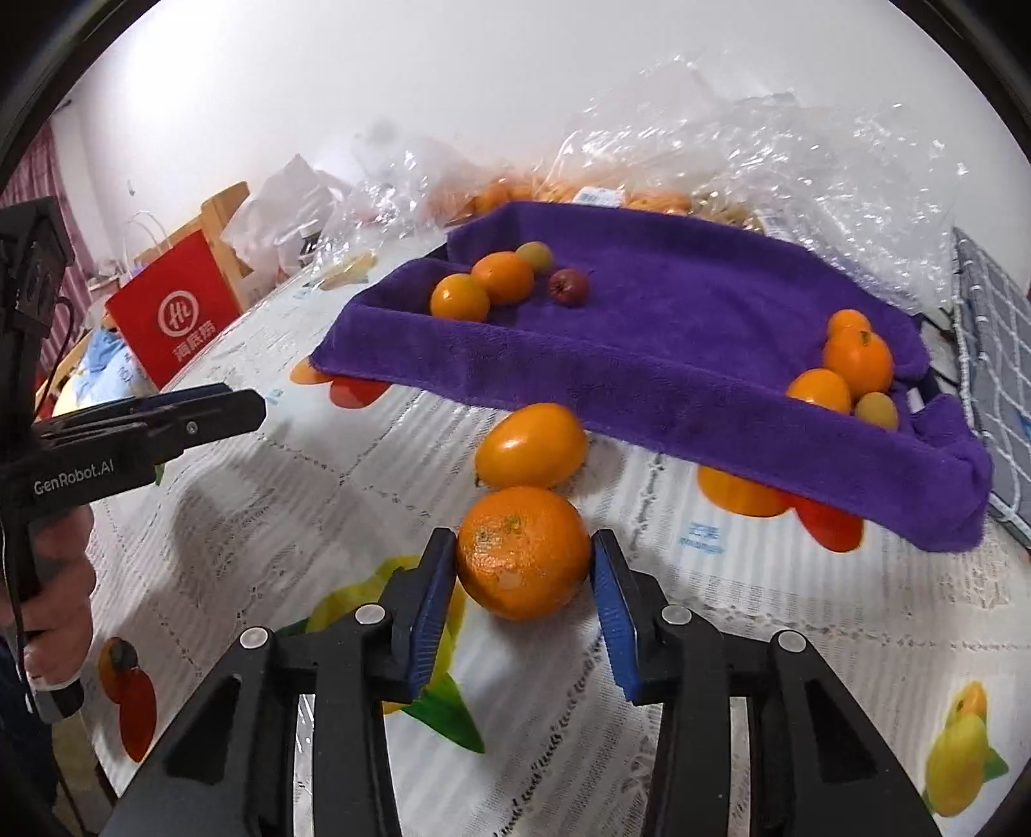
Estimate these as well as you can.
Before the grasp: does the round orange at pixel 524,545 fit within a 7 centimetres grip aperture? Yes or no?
yes

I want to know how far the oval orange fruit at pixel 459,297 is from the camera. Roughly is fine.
21 centimetres

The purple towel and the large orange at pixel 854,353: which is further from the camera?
the purple towel

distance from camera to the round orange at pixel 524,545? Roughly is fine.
10 centimetres

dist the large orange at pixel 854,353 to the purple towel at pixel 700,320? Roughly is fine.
10 centimetres

